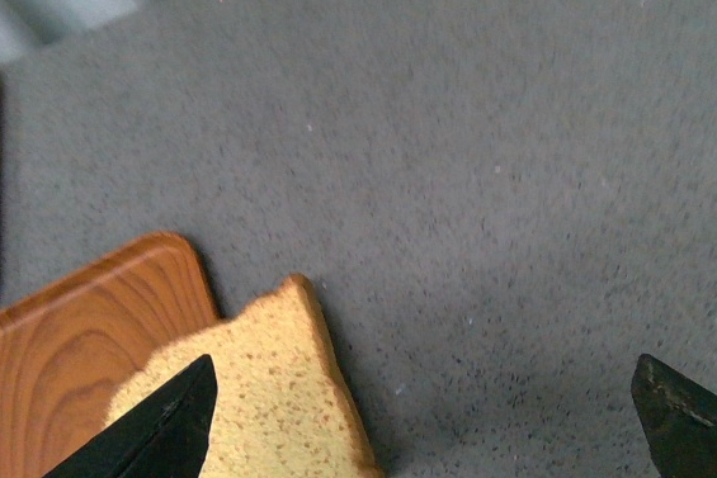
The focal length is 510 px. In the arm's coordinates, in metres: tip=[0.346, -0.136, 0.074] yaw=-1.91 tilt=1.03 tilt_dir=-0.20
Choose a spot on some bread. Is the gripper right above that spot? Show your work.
Bread: pixel (289, 457)
Where the gripper would land: (464, 462)
Gap right in the image: about -0.078 m
Gap up in the image: about 0.000 m
Image right, in the arm's axes = (cos(yaw), sin(yaw)) = (cos(-1.91), sin(-1.91)) = (-0.333, -0.943)
Image up, in the arm's axes = (-sin(yaw), cos(yaw)) = (0.943, -0.333)
Move = gap right * image right + gap up * image up = -0.078 * (-0.333, -0.943) + 0.000 * (0.943, -0.333) = (0.026, 0.074) m
New position = tip + move = (0.346, -0.136) + (0.026, 0.074) = (0.372, -0.062) m
Distance to move = sqrt(0.026^2 + 0.074^2) = 0.078 m
Lined up (within 0.02 m)? 0.078 >= 0.02, so no
